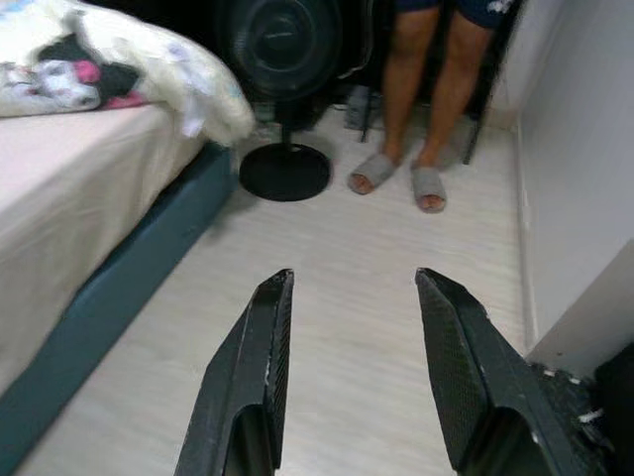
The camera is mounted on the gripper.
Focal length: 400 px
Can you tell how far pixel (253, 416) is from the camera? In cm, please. About 6.7 centimetres
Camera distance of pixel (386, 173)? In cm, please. About 136.4 centimetres
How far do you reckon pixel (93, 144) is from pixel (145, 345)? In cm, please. About 45.3 centimetres
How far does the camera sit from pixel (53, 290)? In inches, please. About 26.8 inches
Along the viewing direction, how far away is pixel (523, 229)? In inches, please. About 46.6 inches
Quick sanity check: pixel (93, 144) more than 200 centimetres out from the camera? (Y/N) N
